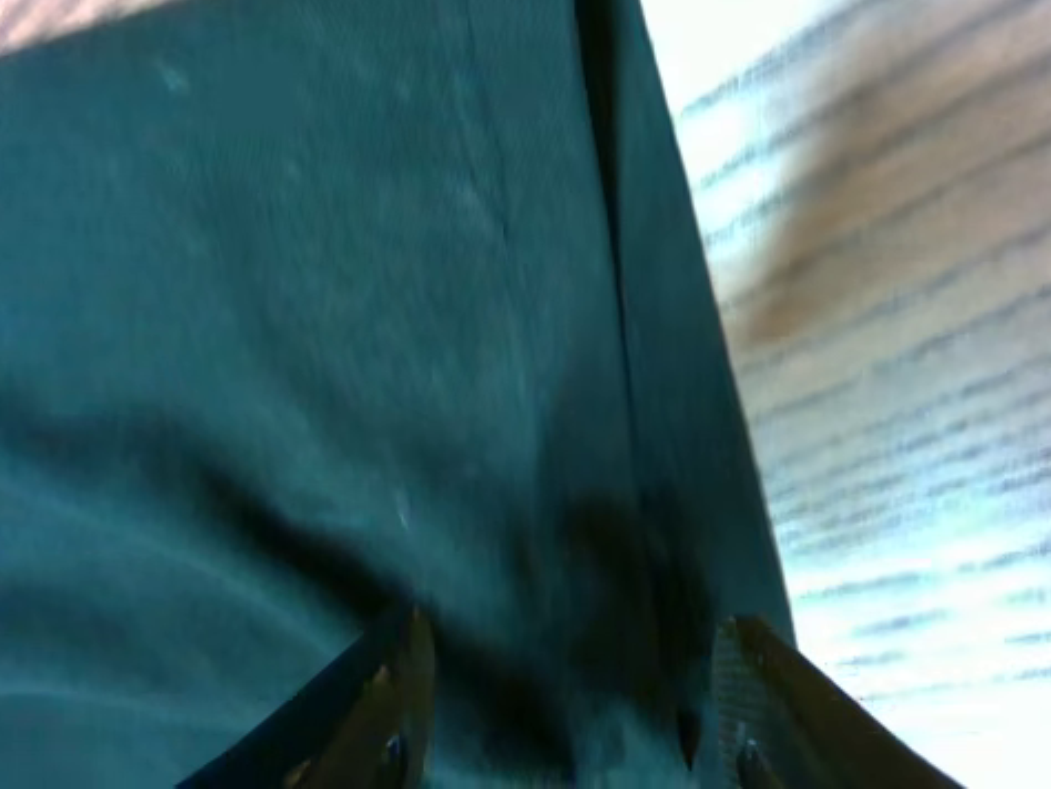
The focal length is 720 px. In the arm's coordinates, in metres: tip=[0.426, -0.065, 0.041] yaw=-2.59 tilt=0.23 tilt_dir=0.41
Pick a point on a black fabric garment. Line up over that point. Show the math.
Black fabric garment: at (298, 364)
Spot straight below the gripper: (624, 485)
Offset right in the picture ≈ -0.065 m
Offset up in the picture ≈ 0.018 m
Picture right, in the arm's axes = (cos(yaw), sin(yaw)) = (cos(-2.59), sin(-2.59)) = (-0.852, -0.524)
Picture up, in the arm's axes = (-sin(yaw), cos(yaw)) = (0.524, -0.852)
Move = offset right · picture right + offset up · picture up = -0.065 · (-0.852, -0.524) + 0.018 · (0.524, -0.852) = (0.065, 0.019) m
Target = tip + move = (0.426, -0.065) + (0.065, 0.019) = (0.491, -0.046) m
Length of the move = √(0.065² + 0.019²) = 0.068 m
Lined up to begin with (within 0.02 m)? 0.068 ≥ 0.02, so no
